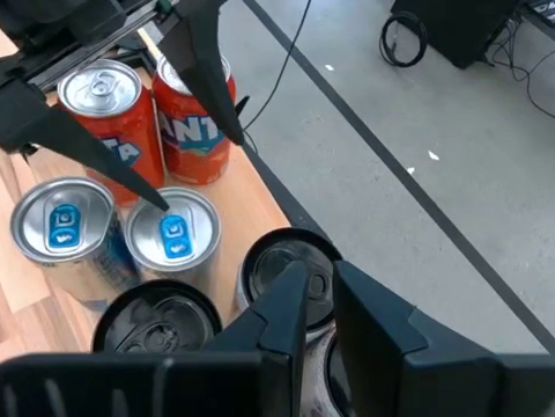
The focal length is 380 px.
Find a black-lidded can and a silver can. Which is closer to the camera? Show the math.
Black-lidded can: pixel (163, 319), depth ~ 16.6 cm
Silver can: pixel (65, 226), depth ~ 19.7 cm
Depths: 16.6 < 19.7
Closer: black-lidded can
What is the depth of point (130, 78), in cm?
26.8
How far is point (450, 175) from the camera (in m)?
1.808
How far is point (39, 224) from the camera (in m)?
0.197
